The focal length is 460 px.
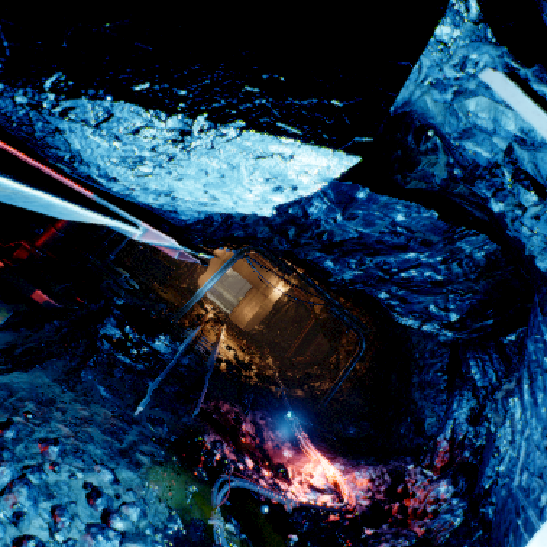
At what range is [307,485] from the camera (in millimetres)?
7617

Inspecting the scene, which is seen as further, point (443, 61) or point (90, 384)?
point (90, 384)

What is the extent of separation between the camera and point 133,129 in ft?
3.94

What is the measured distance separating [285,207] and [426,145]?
1852 millimetres

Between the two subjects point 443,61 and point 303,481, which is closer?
point 443,61

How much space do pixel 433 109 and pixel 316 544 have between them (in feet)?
19.8

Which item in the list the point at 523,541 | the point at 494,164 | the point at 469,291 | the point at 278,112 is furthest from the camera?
the point at 469,291

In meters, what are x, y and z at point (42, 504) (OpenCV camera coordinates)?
(-1.85, 1.85, 3.39)

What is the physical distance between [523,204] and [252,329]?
23360mm

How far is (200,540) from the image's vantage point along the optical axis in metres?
4.62

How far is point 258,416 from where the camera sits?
10331 mm

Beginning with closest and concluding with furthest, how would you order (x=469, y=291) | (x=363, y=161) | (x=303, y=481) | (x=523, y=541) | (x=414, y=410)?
(x=523, y=541) → (x=469, y=291) → (x=363, y=161) → (x=303, y=481) → (x=414, y=410)

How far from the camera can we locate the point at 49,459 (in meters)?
3.92

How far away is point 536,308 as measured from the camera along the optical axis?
420 centimetres

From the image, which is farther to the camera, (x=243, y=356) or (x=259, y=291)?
(x=259, y=291)

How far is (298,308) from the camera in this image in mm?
26155

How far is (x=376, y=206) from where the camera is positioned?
229 inches

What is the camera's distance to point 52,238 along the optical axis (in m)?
7.74

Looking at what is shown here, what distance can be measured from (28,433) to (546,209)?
456 centimetres

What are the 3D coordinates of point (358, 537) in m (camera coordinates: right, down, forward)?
(1.27, 3.99, 6.60)

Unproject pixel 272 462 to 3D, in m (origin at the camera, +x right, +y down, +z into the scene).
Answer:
(-0.03, 3.63, 8.49)

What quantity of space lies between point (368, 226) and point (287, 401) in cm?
822

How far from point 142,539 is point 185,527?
926 millimetres
